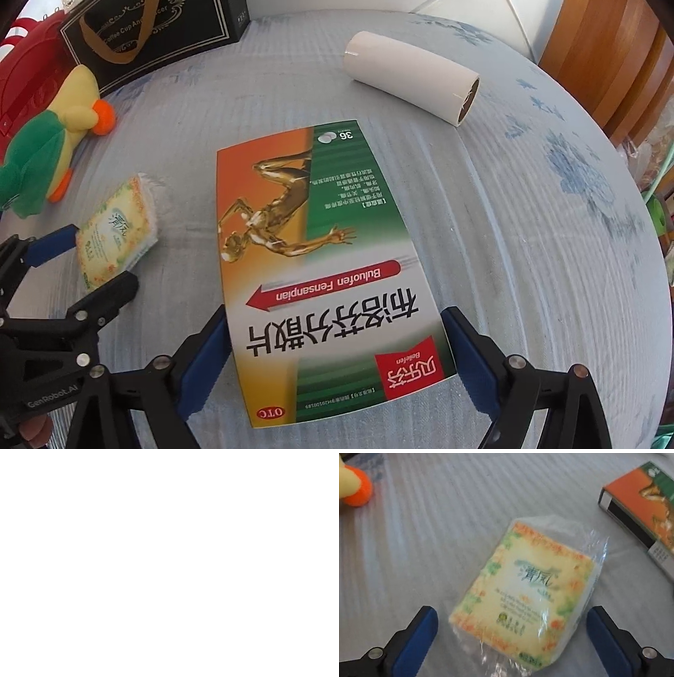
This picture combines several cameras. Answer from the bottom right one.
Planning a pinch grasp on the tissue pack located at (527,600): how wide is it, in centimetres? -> The span of the tissue pack located at (527,600) from edge to edge is 6.1 centimetres.
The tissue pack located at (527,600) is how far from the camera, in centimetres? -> The tissue pack located at (527,600) sits 11.0 centimetres from the camera.
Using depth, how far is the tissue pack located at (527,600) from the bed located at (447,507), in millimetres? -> The 3D distance between the tissue pack located at (527,600) and the bed located at (447,507) comes to 96 millimetres.
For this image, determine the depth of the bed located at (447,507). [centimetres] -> Along the camera's viewing axis, the bed located at (447,507) is 15.9 centimetres out.
